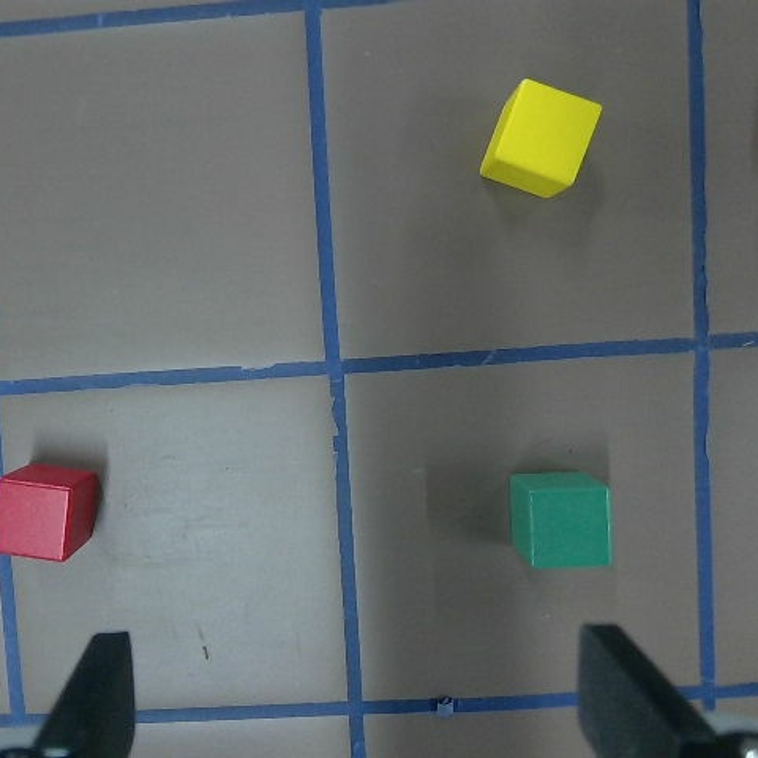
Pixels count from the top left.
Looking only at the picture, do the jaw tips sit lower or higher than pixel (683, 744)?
higher
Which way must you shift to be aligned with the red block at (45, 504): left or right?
left
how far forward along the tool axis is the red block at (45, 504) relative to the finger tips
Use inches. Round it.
12 in
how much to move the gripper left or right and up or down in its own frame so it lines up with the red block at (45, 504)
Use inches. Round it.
left: 7 in, down: 2 in
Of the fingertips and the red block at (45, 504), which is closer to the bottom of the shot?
the fingertips
